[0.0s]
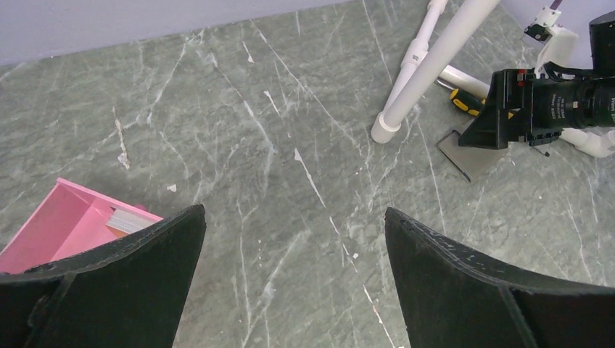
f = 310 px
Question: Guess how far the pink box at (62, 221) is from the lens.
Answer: 34.7cm

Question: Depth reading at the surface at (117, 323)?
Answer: 8.1cm

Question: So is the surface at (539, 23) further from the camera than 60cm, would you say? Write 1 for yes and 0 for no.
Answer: 0

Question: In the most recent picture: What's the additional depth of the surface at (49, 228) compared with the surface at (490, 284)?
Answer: 27.0cm

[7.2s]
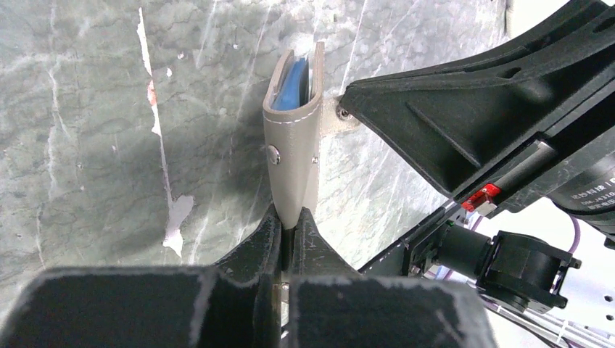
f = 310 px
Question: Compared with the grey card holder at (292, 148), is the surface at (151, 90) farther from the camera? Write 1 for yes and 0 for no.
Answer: 1

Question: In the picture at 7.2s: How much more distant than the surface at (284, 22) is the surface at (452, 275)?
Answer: 29.0cm

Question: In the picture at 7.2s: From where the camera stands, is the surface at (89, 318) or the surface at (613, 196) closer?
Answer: the surface at (89, 318)

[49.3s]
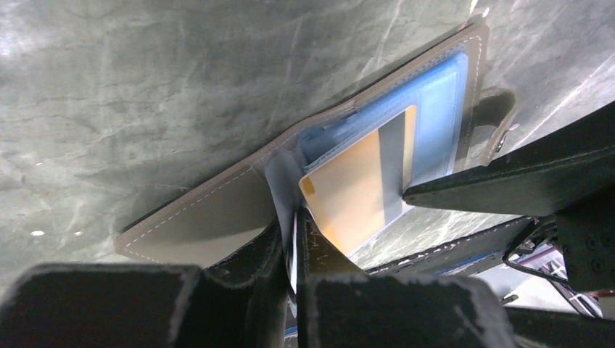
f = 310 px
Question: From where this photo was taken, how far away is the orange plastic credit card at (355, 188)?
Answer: 14.5cm

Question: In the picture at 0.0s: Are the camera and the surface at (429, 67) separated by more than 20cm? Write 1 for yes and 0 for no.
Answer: 1

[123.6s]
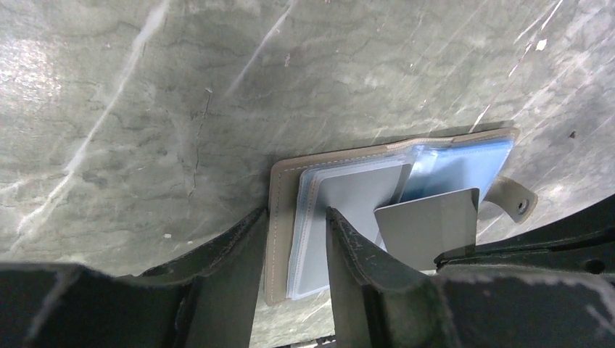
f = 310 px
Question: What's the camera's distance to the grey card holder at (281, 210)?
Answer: 15.0cm

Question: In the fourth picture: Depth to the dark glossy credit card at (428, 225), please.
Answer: 18.3cm

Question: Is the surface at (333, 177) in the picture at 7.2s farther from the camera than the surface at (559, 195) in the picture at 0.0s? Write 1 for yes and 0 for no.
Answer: 0

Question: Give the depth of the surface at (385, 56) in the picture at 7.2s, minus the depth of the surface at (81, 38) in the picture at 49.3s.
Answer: 17.7cm

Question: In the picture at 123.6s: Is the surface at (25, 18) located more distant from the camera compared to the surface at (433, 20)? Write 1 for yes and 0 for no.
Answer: 0

